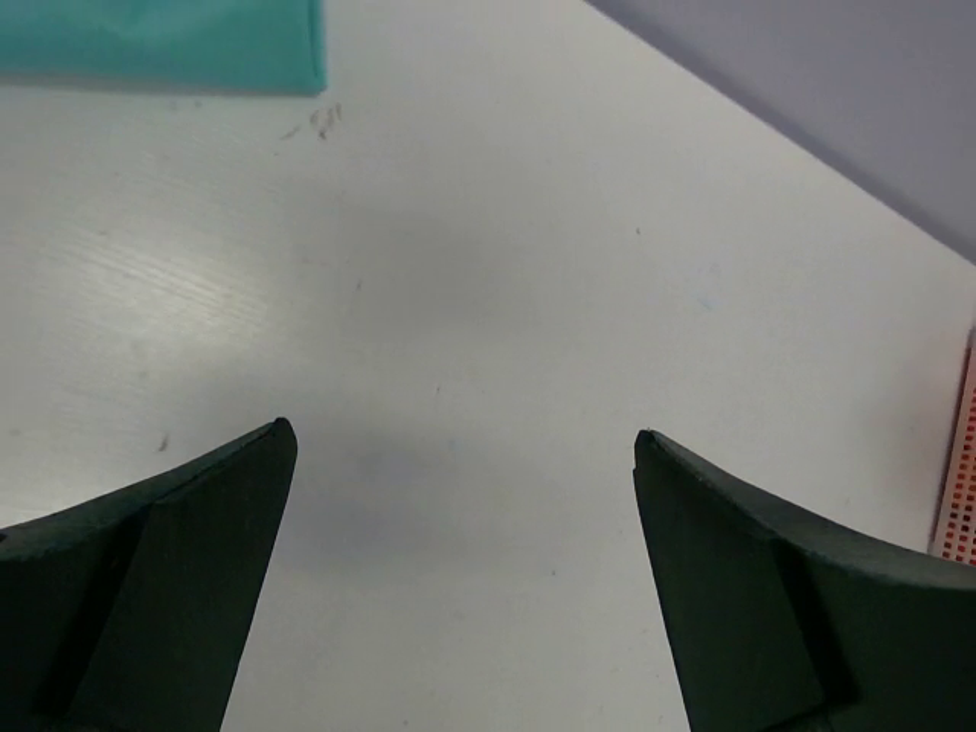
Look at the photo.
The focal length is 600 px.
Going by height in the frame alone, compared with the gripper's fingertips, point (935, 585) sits lower.
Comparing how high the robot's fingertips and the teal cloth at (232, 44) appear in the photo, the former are lower.
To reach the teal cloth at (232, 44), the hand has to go left.
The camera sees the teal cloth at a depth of 32.3 centimetres.
